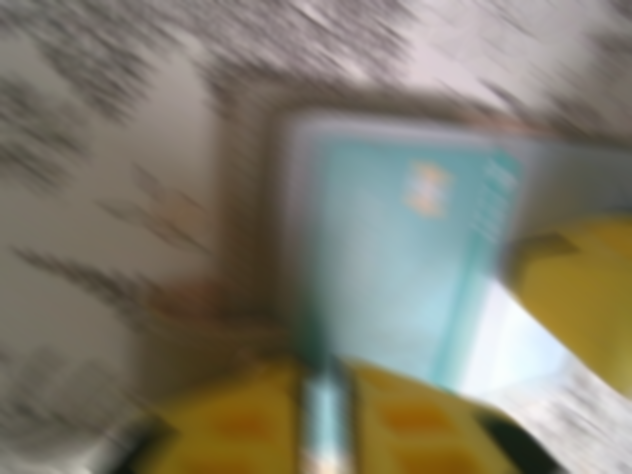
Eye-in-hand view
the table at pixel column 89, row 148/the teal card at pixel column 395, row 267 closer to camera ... The table.
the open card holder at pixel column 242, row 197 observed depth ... 7.9 cm.
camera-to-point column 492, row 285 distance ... 11.9 cm.
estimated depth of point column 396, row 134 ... 8.2 cm.
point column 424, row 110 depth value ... 9.6 cm.
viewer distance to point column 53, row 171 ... 6.5 cm.
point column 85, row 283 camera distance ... 7.4 cm.
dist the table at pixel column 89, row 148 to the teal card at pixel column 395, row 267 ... 6.9 cm.
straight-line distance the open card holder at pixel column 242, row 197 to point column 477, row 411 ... 5.8 cm.
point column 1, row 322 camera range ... 6.9 cm.
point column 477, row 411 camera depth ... 6.4 cm.
